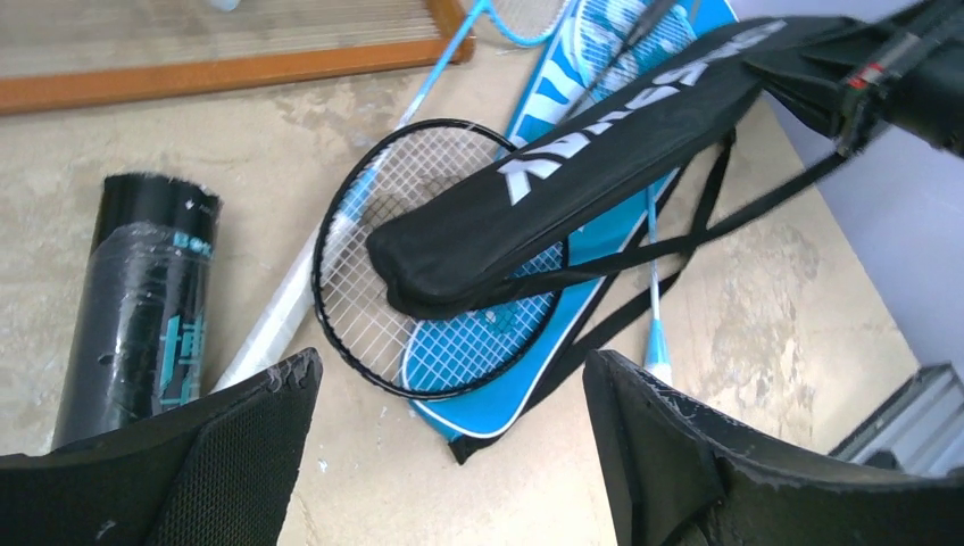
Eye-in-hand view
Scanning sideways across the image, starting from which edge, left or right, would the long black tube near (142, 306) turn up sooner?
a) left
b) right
a
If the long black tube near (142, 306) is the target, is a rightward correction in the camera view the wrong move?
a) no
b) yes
b
